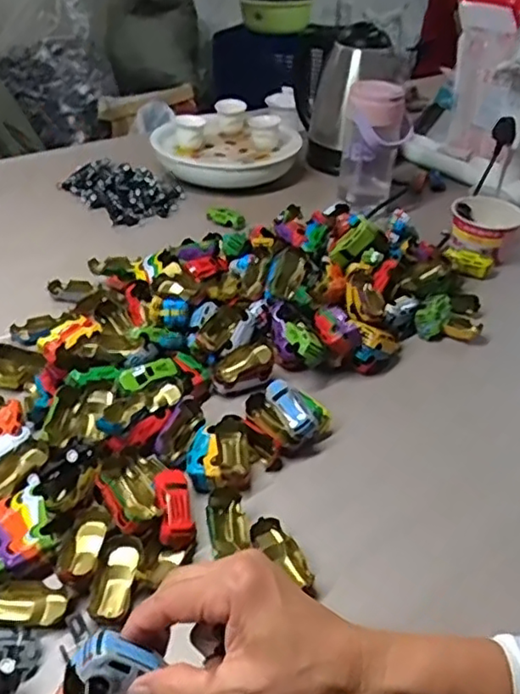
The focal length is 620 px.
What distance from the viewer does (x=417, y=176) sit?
1.081 m

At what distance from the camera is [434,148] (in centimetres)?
107.7

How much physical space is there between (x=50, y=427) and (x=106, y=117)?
6.235 feet

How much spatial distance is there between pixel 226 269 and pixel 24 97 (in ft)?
6.213

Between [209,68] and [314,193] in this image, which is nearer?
[314,193]

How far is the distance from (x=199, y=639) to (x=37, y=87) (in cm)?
233.4

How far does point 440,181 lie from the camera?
1.013 meters

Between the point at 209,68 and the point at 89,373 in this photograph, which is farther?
the point at 209,68

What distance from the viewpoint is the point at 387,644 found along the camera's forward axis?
12.12 inches

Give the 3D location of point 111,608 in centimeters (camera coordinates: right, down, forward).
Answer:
(-10.7, 18.8, 43.9)

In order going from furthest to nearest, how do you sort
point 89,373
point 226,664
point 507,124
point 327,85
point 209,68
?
point 209,68
point 327,85
point 507,124
point 89,373
point 226,664

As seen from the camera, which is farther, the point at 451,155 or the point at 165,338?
the point at 451,155

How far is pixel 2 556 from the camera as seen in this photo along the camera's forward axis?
0.441 metres

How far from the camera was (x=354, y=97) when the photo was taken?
86.3cm

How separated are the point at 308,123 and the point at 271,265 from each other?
0.519m

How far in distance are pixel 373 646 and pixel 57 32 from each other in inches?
95.32

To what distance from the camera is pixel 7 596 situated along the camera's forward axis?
0.439 m

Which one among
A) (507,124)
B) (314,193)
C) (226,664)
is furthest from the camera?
(314,193)

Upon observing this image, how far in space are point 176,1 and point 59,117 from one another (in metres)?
0.626

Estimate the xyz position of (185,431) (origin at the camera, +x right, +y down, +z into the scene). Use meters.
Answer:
(-0.070, 0.079, 0.576)

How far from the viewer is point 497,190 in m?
0.935

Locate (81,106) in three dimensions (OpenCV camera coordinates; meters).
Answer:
(-0.640, -0.864, 2.272)

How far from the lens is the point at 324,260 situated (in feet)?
2.507
